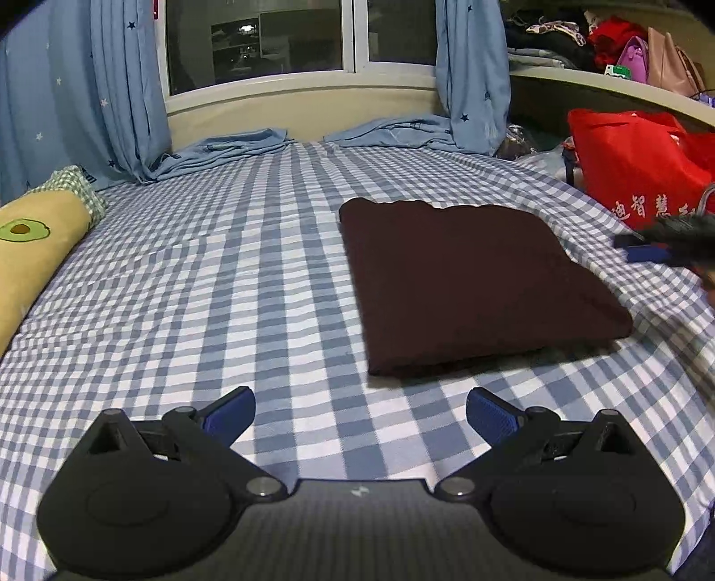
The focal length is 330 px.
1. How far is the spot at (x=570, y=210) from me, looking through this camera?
Its depth is about 62.6 cm.
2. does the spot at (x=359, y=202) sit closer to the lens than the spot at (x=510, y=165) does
yes
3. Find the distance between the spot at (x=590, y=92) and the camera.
About 84.2 cm.
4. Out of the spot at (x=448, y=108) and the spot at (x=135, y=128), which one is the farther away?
My answer is the spot at (x=448, y=108).
